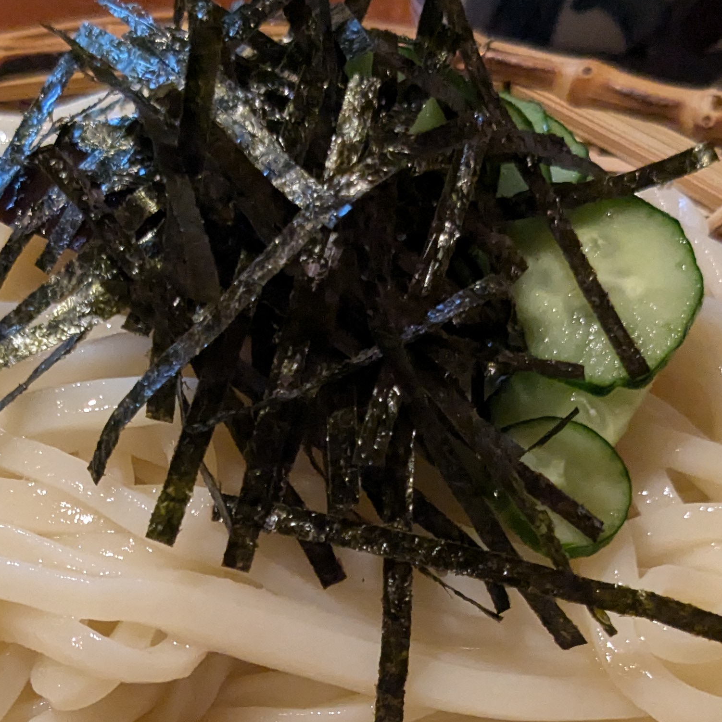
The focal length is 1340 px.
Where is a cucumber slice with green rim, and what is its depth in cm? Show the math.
Location: (628, 282)
Endpoints: (522, 324), (694, 255)
Span in the image = √((694 − 522)² + (324 − 255)²) = 185 px
Real span ≈ 2.5 cm
Depth = focal length × real span ÷ span in the image = 1340 × 2.5 ÷ 185 = 18.1 cm
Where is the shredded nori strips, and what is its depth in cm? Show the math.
Location: (312, 284)
Endpoints: (110, 5), (584, 640)
Span in the image = √((584 − 110)² + (640 − 5)²) = 792 px
Real span ≈ 9.9 cm
Depth = focal length × real span ÷ span in the image = 1340 × 9.9 ÷ 792 = 16.8 cm
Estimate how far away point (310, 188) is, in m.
0.160
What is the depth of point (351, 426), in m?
0.166
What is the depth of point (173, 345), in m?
0.165
